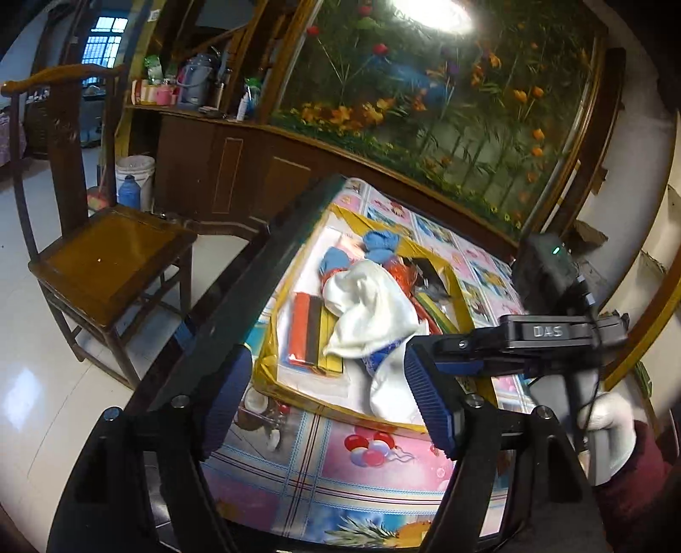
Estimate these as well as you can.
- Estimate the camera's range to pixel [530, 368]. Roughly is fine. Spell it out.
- Fourteen centimetres
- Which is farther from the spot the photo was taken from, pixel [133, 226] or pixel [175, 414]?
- Pixel [133, 226]
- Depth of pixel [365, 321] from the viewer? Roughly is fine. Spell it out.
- Twenty-three centimetres
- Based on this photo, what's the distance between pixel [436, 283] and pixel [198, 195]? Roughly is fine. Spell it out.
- One hundred forty-five centimetres
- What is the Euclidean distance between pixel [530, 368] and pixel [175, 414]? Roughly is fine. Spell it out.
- Twenty-one centimetres
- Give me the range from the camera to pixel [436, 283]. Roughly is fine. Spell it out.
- Thirty-four centimetres
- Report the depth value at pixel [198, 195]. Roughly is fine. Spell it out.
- One hundred thirty-six centimetres
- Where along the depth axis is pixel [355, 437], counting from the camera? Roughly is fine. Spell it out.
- Eighteen centimetres
